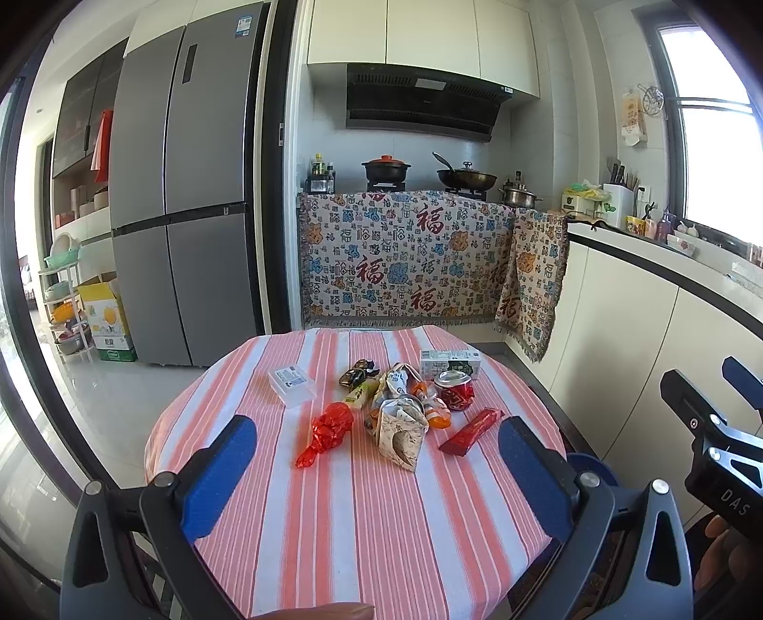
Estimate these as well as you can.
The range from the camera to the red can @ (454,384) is 47 cm.
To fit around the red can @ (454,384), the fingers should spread 6 cm.
